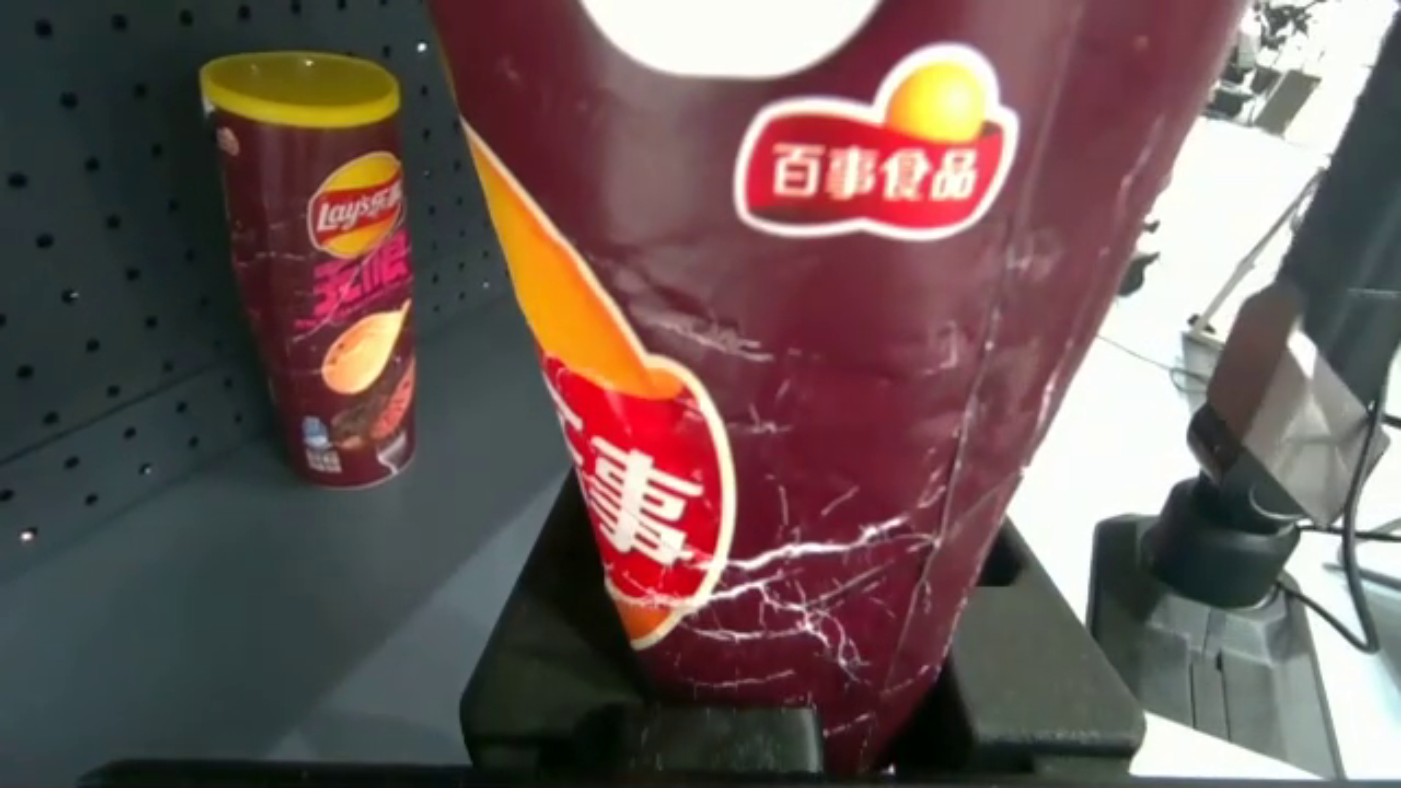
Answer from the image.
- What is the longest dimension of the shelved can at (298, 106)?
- 205 millimeters
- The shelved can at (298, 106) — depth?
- 271 millimeters
